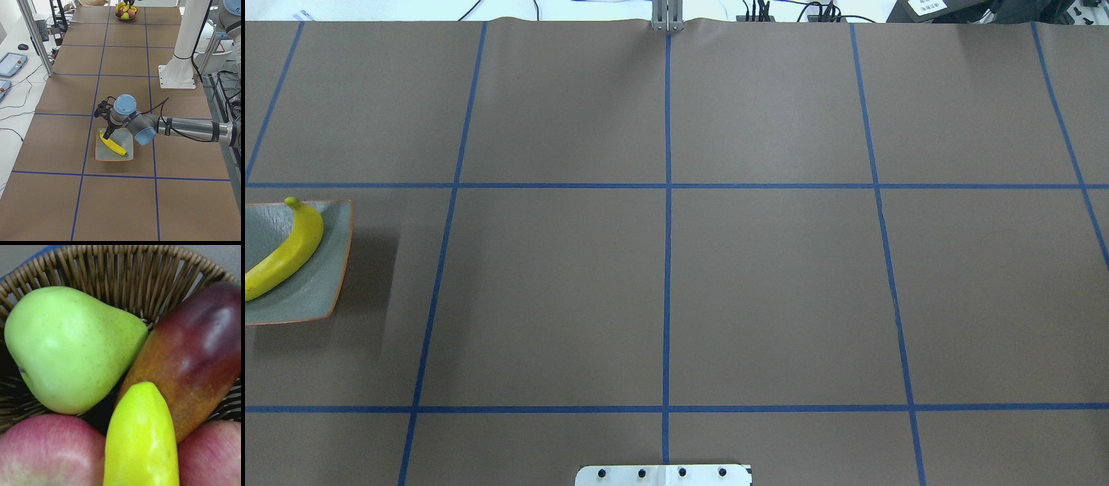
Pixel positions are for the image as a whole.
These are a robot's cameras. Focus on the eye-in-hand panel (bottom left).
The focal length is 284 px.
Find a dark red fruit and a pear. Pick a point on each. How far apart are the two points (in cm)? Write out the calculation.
Dark red fruit: pixel (200, 351), depth ≈ 14.9 cm
Pear: pixel (68, 345), depth ≈ 15.0 cm
Offset in the image plane ≈ 7.0 cm
Depth offset = 15.0 − 14.9 = 0.1 cm
Total distance = √(offset in the image plane² + depth offset²) = √(7.0² + 0.1²) = 7.0 cm
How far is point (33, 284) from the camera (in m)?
0.180
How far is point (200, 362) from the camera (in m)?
0.150
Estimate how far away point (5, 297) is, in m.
0.177
